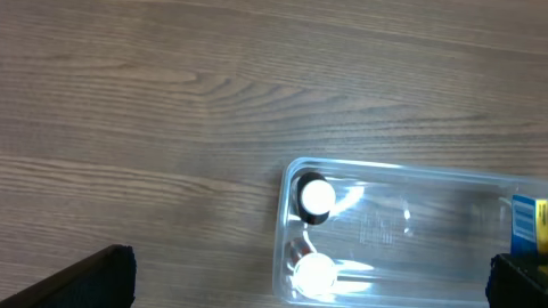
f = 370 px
[request] Tell me how wide the white cap at (317, 201) is. Give it in millimeters.
[reply] about 30 mm
